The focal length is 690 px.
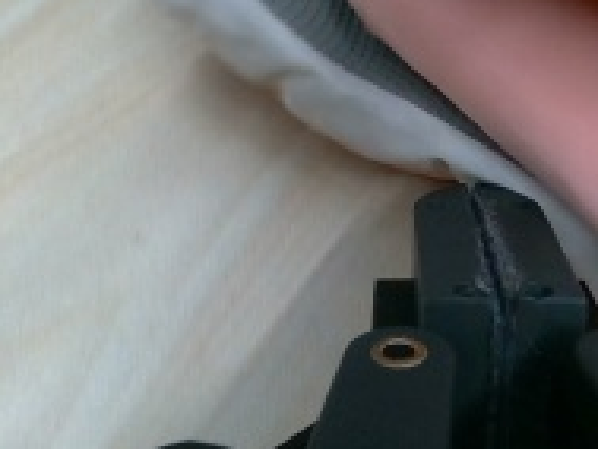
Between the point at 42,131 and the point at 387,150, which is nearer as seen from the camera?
the point at 387,150

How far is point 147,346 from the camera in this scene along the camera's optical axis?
0.392 ft

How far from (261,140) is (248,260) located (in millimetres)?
24

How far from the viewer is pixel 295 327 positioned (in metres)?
0.119

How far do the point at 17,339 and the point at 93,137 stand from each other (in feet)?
0.126

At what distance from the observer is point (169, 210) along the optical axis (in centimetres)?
12.9

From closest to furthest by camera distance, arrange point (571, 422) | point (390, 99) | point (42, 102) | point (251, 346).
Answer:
point (571, 422), point (390, 99), point (251, 346), point (42, 102)

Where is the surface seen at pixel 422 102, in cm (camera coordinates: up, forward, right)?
(1.7, 9.5, 1.8)

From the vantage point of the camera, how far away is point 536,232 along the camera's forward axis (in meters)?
0.085

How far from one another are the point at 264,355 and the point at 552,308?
5.7cm

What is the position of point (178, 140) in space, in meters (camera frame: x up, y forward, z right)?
(0.016, 0.134, -0.022)

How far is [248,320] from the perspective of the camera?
0.120 metres

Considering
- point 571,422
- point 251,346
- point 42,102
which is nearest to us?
point 571,422

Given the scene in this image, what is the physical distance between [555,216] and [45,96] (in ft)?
0.323

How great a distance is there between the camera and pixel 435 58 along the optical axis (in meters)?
0.093

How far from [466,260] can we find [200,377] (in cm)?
5.5

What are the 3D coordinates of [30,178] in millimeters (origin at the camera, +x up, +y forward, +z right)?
(8, 133, -47)

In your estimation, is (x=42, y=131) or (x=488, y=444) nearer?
(x=488, y=444)

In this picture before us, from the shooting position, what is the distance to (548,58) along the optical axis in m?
0.087

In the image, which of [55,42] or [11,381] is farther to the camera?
[55,42]

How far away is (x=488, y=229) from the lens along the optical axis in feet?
0.284

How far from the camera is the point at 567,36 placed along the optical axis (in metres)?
0.086

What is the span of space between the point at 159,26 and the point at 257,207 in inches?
1.80
